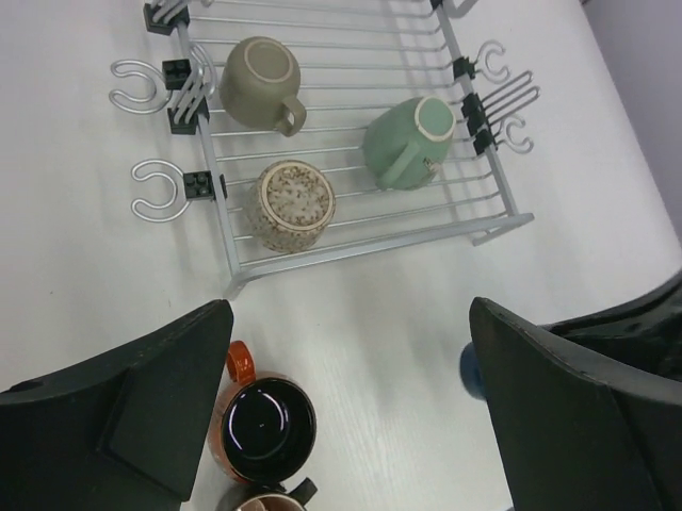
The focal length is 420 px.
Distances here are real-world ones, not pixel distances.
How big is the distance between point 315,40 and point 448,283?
31.9 cm

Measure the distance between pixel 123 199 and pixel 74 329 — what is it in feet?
0.374

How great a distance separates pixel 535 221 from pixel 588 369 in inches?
19.91

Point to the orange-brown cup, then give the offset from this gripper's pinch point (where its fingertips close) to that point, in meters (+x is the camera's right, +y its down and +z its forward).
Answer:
(261,427), offset (-0.071, 0.122, 0.192)

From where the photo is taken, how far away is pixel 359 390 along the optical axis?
1.299 feet

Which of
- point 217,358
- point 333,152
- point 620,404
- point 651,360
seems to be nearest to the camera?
point 620,404

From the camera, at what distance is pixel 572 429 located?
0.081 metres

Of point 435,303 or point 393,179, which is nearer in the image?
point 393,179

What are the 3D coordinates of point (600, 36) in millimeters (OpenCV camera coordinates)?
(466, -403, 755)

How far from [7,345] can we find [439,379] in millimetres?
374

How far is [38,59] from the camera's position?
1.181 feet

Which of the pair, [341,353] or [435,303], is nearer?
[341,353]

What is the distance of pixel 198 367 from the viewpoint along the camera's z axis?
0.393 feet

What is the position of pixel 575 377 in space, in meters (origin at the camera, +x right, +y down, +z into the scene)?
(0.044, 0.023, 0.080)

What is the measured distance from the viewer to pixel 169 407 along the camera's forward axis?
0.331 ft

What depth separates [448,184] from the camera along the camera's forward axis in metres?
0.503

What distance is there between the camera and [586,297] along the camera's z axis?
54.5cm

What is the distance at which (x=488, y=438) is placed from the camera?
1.431ft
